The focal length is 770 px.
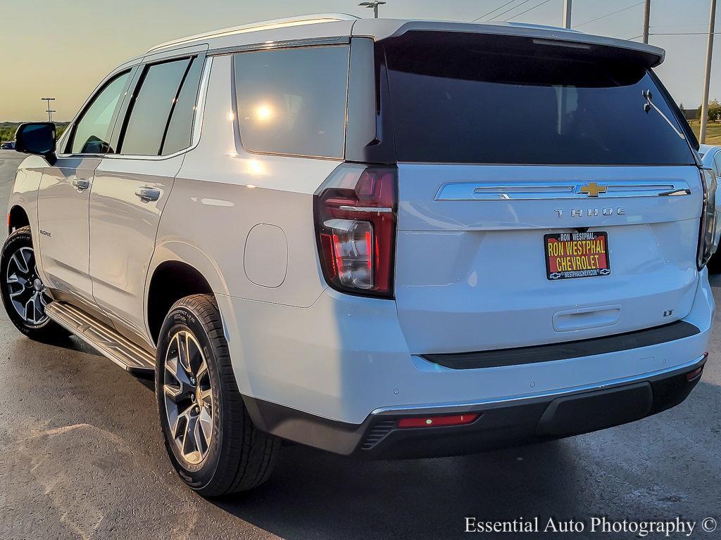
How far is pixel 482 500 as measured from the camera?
11.0 ft

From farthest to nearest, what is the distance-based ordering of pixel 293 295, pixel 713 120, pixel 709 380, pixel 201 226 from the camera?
pixel 713 120 → pixel 709 380 → pixel 201 226 → pixel 293 295

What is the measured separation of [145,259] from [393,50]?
165cm

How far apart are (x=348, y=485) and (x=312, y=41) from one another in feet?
6.36

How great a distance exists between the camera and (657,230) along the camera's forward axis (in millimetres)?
3092

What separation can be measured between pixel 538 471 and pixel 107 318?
2.55 m

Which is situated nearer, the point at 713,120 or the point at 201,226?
the point at 201,226

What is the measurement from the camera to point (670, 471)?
366cm

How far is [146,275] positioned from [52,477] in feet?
3.35

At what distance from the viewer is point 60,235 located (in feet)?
15.9

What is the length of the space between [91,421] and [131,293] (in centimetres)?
84

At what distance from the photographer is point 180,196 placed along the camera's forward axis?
3355mm

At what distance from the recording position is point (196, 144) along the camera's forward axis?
3420 millimetres

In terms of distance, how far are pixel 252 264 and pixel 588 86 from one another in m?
1.53

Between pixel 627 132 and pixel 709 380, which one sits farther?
pixel 709 380

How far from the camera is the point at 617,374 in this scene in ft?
9.46

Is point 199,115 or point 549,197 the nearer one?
point 549,197

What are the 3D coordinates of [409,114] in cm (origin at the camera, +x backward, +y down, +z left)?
(-265, -53, -17)

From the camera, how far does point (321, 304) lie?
8.49 ft

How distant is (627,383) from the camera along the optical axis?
290 cm

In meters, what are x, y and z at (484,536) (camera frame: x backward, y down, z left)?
(-3.09, 1.07, -0.49)

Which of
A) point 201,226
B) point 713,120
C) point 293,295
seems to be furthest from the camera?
point 713,120

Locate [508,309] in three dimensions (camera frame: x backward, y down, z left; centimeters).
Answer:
(-268, 14, -51)
